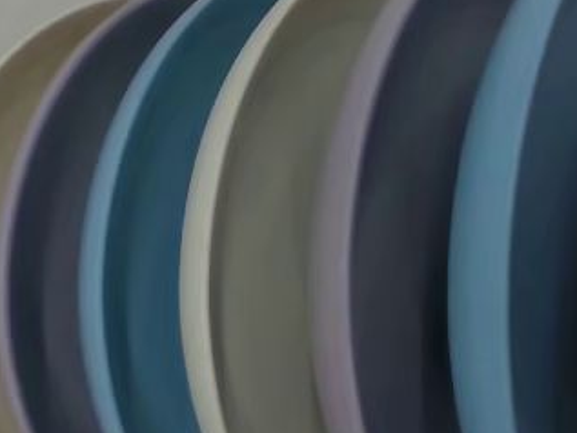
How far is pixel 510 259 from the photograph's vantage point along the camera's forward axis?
0.20m

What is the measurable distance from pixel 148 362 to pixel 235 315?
1.29 inches

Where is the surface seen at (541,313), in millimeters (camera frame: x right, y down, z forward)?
(54, 21, 234)

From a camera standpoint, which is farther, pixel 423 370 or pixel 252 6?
pixel 252 6

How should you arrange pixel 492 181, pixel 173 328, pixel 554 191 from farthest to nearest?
pixel 173 328 → pixel 554 191 → pixel 492 181

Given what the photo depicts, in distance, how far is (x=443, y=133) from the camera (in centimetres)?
25.8

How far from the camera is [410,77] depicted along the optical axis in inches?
9.85

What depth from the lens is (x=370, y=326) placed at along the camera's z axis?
233mm

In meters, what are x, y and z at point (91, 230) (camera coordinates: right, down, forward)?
(-0.047, 0.003, 0.272)

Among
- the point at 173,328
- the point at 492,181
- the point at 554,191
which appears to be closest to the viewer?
the point at 492,181

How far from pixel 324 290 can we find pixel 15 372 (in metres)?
0.10

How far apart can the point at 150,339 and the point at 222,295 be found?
0.03 m

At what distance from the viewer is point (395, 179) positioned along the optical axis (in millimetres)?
244

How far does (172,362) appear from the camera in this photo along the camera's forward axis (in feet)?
0.92

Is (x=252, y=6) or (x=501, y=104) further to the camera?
(x=252, y=6)

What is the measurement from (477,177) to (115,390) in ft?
0.36

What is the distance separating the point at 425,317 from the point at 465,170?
4.5 cm

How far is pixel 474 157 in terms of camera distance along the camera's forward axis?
212mm

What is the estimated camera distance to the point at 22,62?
1.149 ft

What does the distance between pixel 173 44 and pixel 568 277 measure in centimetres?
11.7

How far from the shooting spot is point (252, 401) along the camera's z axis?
258mm

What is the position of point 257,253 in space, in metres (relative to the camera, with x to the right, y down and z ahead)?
(-0.007, 0.009, 0.266)
